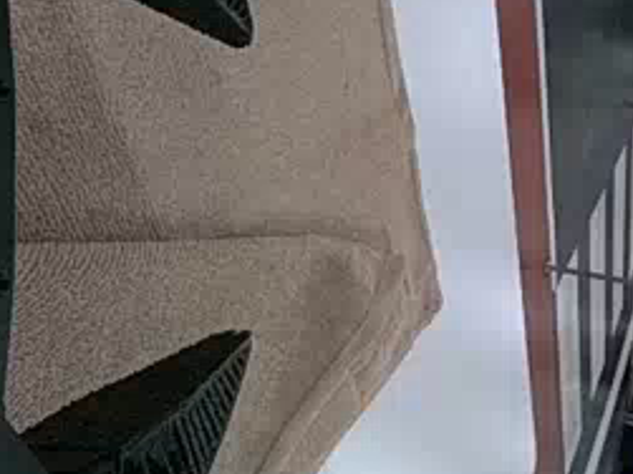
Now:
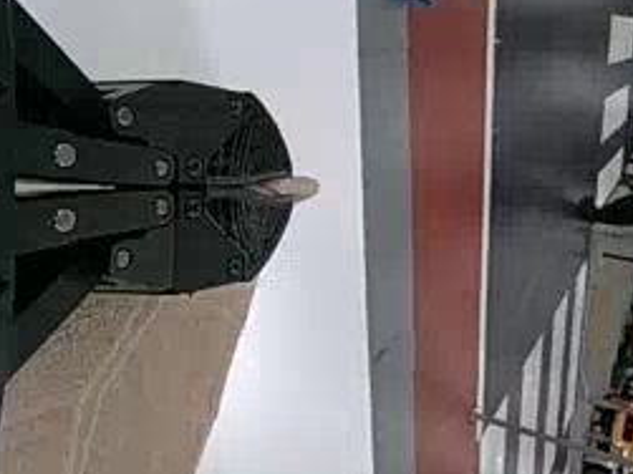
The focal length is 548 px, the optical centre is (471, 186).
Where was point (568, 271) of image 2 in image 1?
[625, 122]
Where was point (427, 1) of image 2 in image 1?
out of view
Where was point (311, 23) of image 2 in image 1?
out of view
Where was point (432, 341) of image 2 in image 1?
hidden
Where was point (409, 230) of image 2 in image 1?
hidden
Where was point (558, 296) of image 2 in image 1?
[617, 149]
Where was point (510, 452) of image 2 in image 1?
[583, 301]
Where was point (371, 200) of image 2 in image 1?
hidden
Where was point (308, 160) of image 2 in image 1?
out of view
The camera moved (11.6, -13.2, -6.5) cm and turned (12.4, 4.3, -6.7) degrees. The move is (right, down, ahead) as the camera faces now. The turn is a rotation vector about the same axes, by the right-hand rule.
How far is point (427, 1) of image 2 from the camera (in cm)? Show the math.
Match in image 1: out of view, so can't triangulate
Depth ≈ 208.2 cm
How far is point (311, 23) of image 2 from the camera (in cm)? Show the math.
Match in image 1: out of view, so can't triangulate
Depth ≈ 48.8 cm
